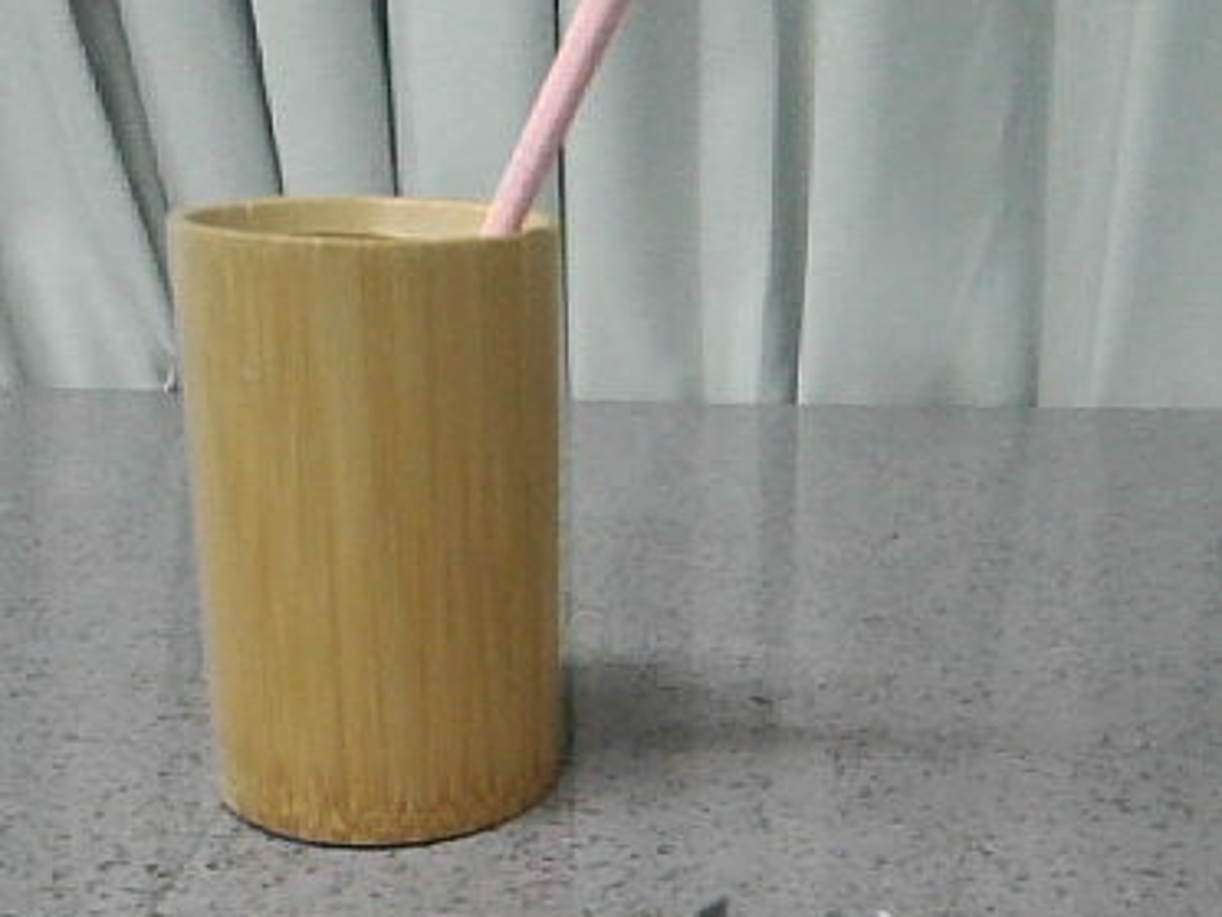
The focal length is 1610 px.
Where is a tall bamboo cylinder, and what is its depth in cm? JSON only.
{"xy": [369, 514], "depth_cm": 32.6}
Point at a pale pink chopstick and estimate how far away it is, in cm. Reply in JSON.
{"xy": [583, 67], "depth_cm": 31.7}
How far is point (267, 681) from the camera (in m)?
0.345
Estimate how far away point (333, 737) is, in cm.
34.4
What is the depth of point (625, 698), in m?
0.434
